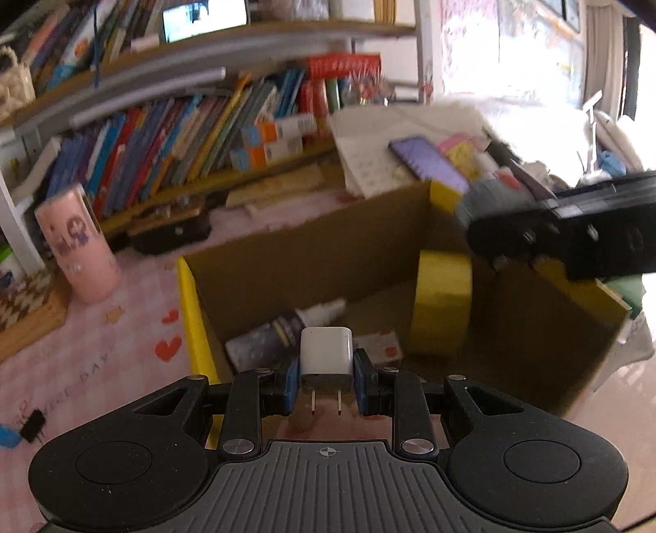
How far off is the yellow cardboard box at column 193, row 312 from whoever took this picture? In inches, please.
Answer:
6.6
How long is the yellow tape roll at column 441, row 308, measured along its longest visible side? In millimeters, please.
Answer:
83
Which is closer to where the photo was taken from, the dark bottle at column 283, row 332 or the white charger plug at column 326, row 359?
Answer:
white charger plug
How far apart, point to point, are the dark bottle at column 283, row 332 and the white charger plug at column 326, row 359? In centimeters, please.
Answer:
12.9
